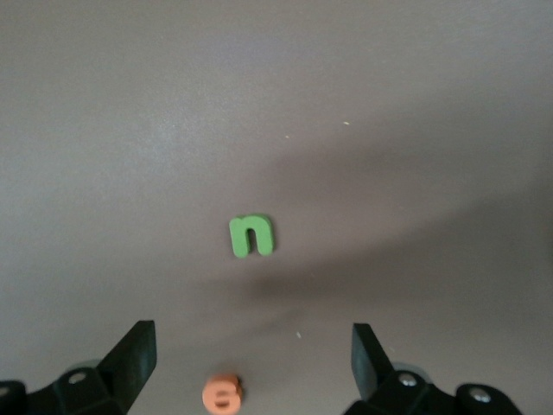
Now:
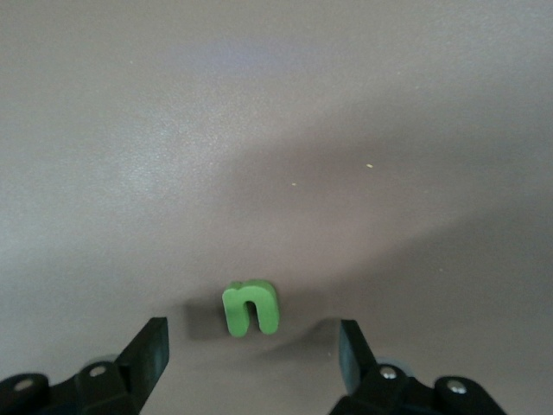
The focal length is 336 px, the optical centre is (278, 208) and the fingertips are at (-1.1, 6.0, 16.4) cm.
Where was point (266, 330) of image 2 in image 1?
[263, 252]
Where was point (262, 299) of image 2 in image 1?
[260, 227]
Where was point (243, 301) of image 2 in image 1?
[245, 228]
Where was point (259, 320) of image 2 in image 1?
[257, 243]
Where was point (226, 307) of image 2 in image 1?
[232, 233]
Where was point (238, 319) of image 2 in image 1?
[241, 243]
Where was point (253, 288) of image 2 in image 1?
[254, 218]
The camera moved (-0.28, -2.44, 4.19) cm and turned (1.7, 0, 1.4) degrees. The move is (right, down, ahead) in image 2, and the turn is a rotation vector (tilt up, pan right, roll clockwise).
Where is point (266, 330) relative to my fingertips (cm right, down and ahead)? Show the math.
Match in image 1: (263, 252)
Lens distortion: small
Without the rotation = (263, 252) rotated by (-1.7, 0, -1.4) degrees = (264, 263)
Disparity in y = 263 - 330 = -67 px
Pixels from centre = 263 - 208 = 55 px
Depth = (focal length × move down - pixels from centre × move ahead) / disparity = (336 × (-2.44) - 55 × 4.19) / (-67) = (-819.84 - 230.45) / (-67) = -1050.29 / (-67) = 15.7 cm
Right of the camera = (x - centre x) × depth / focal length = (266 - 278) × 15.7 / 336 = -0.6 cm
Down from the camera = (y - centre y) × depth / focal length = (330 - 208) × 15.7 / 336 = 5.7 cm
From the fingertips = (right, down, depth) - fingertips = (-0.6, 5.7, 15.7) - (-1.1, 6.0, 16.4) = (0.5, -0.3, -0.7) cm
If I closed now, would that point be between the fingertips? yes
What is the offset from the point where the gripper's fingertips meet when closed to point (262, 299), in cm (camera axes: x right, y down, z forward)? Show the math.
Match in image 1: (260, 227)
Lens distortion: small
Without the rotation = (260, 227) rotated by (-1.7, 0, -1.4) degrees = (261, 237)
Disparity in y = 237 - 299 = -62 px
Pixels from centre = 237 - 208 = 29 px
Depth = (focal length × move down - pixels from centre × move ahead) / disparity = (336 × (-2.44) - 29 × 4.19) / (-62) = (-819.84 - 121.51) / (-62) = -941.35 / (-62) = 15.2 cm
Right of the camera = (x - centre x) × depth / focal length = (262 - 278) × 15.2 / 336 = -0.7 cm
Down from the camera = (y - centre y) × depth / focal length = (299 - 208) × 15.2 / 336 = 4.1 cm
From the fingertips = (right, down, depth) - fingertips = (-0.7, 4.1, 15.2) - (-1.1, 6.0, 16.4) = (0.4, -1.9, -1.2) cm
If I closed now, would that point be between the fingertips? no
